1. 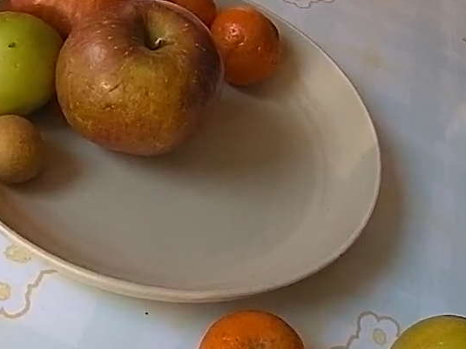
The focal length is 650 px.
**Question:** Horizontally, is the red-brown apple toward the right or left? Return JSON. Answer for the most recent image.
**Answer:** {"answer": "left"}

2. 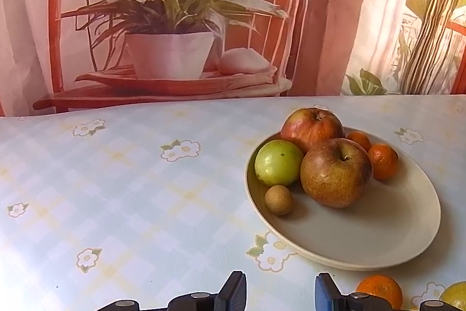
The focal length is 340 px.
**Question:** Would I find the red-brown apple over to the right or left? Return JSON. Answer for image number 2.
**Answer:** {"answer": "right"}

